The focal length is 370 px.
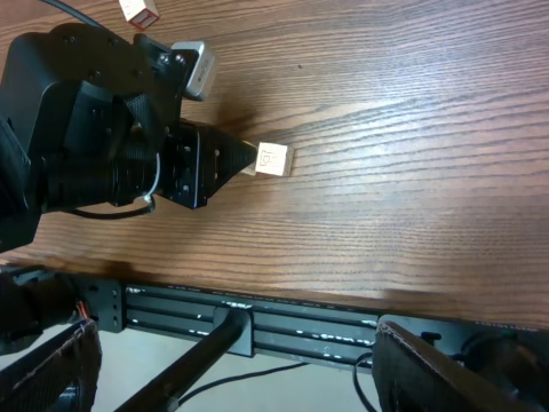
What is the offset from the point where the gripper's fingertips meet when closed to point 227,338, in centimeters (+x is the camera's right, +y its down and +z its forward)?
(-3.8, 9.9, 27.8)

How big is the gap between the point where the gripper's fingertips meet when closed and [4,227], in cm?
17.4

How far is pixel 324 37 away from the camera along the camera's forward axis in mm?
384

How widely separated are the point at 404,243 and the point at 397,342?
0.303m

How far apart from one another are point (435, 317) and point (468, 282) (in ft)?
0.150

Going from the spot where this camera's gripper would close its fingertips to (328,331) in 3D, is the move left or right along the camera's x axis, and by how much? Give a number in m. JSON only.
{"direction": "right", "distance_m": 0.064}

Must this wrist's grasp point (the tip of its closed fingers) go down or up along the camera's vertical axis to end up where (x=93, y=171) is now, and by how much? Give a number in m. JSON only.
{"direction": "up", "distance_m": 0.057}

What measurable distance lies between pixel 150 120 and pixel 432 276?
0.293 meters

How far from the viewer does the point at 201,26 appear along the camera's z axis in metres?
0.423

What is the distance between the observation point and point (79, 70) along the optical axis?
0.581 feet

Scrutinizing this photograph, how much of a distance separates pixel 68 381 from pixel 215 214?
0.361 m

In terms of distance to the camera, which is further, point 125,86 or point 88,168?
point 88,168

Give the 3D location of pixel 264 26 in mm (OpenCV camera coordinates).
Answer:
(-11, -194, 402)

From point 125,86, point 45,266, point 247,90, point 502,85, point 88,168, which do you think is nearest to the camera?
point 125,86

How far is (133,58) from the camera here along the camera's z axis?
21.0 centimetres

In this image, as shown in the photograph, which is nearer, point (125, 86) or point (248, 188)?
point (125, 86)

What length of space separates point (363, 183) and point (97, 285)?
351 millimetres

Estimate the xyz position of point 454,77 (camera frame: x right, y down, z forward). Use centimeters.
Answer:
(16.1, -11.6, 35.2)

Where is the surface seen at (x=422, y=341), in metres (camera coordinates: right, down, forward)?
(0.032, 0.029, 0.083)

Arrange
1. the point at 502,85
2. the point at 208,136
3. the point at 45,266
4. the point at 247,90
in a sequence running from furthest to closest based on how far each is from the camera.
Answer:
the point at 45,266
the point at 247,90
the point at 502,85
the point at 208,136

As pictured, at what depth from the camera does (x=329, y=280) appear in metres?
0.397

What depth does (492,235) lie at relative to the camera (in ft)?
1.151

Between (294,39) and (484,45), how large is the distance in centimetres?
17.3

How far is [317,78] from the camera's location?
388 mm

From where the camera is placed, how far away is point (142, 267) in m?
0.470

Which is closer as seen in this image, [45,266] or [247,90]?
[247,90]

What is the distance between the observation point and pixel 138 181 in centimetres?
26.3
